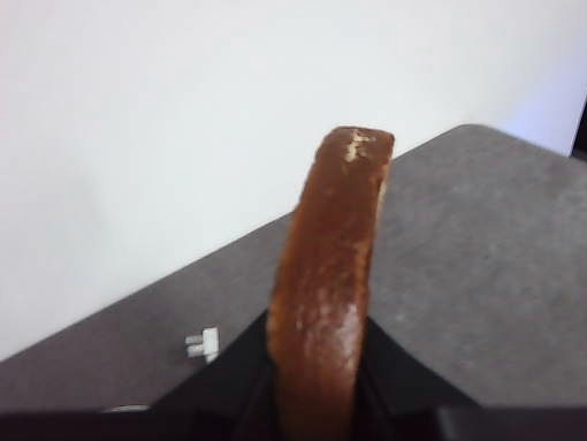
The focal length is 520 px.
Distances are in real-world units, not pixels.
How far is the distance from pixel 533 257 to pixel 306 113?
0.41 m

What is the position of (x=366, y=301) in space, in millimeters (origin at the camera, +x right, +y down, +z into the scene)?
(12, 14, 88)

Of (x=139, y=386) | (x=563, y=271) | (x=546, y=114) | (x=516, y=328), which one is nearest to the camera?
(x=139, y=386)

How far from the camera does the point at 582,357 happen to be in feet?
2.08

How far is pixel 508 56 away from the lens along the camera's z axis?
45.45 inches

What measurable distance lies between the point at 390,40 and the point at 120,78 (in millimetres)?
468

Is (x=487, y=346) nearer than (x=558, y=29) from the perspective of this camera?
Yes

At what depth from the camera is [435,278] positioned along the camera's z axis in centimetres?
75.7

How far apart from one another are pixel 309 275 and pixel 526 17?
4.086 ft

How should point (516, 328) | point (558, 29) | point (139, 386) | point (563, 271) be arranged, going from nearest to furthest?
point (139, 386), point (516, 328), point (563, 271), point (558, 29)

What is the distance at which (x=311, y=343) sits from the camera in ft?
0.27

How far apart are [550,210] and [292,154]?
1.472 ft

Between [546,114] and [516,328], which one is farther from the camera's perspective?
[546,114]

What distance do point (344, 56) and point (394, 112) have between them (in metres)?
0.20

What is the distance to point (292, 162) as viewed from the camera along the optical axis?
84.0 cm

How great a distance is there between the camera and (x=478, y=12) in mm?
992

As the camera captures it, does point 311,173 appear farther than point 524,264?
No

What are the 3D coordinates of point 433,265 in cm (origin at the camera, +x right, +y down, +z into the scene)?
(20.9, 6.7, 77.8)

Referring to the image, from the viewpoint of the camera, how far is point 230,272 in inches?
30.44

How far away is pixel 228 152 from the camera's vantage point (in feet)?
2.43

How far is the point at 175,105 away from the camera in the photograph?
648 millimetres

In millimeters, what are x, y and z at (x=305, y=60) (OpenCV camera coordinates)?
(18, -233, 753)
